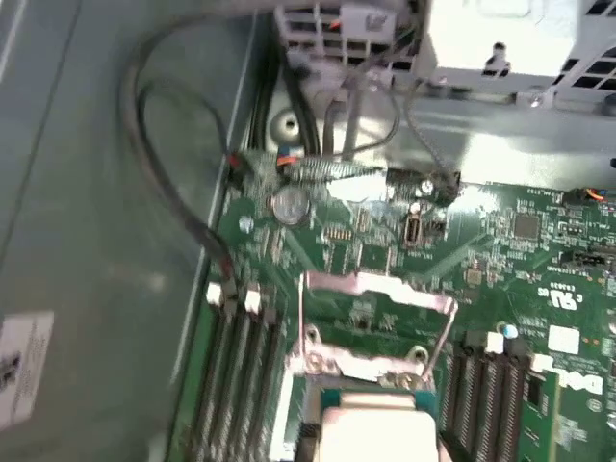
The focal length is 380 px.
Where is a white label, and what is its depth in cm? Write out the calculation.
Pixel: (565, 339)
Endpoints: (547, 337), (579, 342)
Size in pixels = sqrt((579 - 547)^2 + (342 - 337)^2) = 32 px
Actual size: about 1.5 cm
Distance from the camera = focal length * actual size / size in pixels = 380 * 1.5 / 32 = 17.8 cm
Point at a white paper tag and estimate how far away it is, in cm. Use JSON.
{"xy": [21, 368], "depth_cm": 10.1}
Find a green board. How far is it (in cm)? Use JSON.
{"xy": [500, 250], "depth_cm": 19.5}
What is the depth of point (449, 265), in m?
0.197
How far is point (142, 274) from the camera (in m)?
0.153
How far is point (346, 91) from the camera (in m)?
0.233
